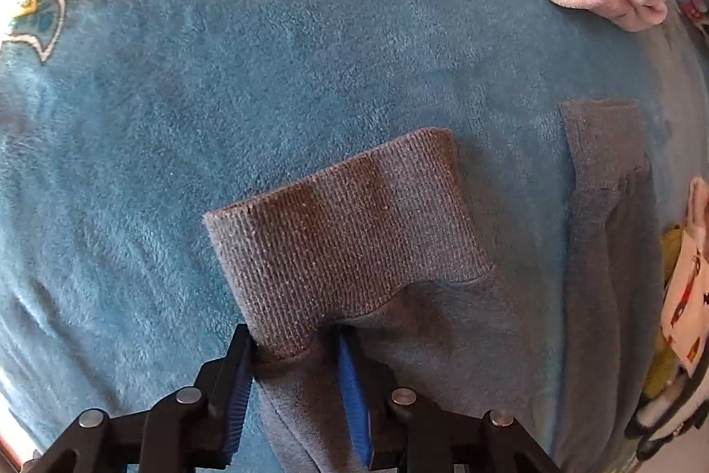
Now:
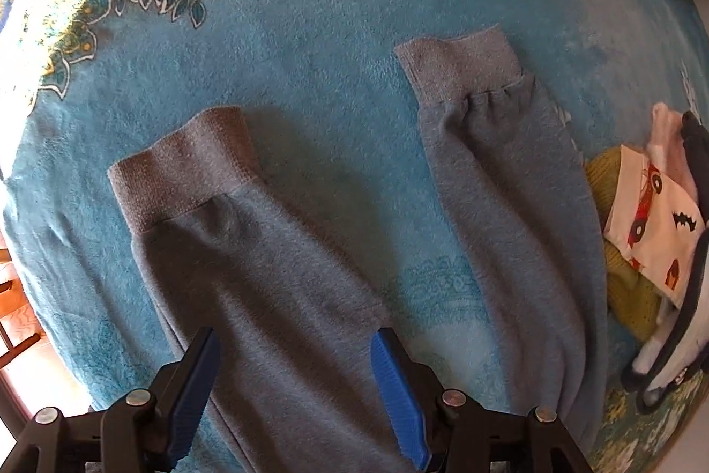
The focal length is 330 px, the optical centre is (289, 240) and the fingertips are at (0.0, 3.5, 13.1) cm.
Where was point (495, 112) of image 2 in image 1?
[627, 199]
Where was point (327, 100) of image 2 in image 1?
[499, 158]
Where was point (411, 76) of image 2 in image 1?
[576, 146]
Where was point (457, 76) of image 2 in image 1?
[617, 160]
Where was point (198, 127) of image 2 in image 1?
[409, 160]
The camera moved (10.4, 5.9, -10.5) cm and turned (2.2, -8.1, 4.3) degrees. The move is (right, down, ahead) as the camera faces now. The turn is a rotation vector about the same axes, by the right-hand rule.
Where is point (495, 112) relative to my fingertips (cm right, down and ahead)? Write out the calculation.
Same point in image 1: (627, 199)
Lens distortion: too large to triangulate
Depth by eye ≈ 23.3 cm
Right of the camera ≈ 18.1 cm
Down from the camera ≈ -11.3 cm
Offset = (right, down, depth) - fingertips = (18.1, -11.3, 23.3) - (0.0, 3.5, 13.1) = (18.1, -14.8, 10.2) cm
Would the fingertips close on that exact spot? no
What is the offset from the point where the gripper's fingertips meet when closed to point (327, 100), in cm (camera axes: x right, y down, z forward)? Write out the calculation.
Same point in image 1: (499, 158)
Lens distortion: too large to triangulate
Depth by eye ≈ 24.0 cm
Right of the camera ≈ 2.9 cm
Down from the camera ≈ -10.9 cm
Offset = (right, down, depth) - fingertips = (2.9, -10.9, 24.0) - (0.0, 3.5, 13.1) = (2.9, -14.4, 10.9) cm
Would the fingertips close on that exact spot? no
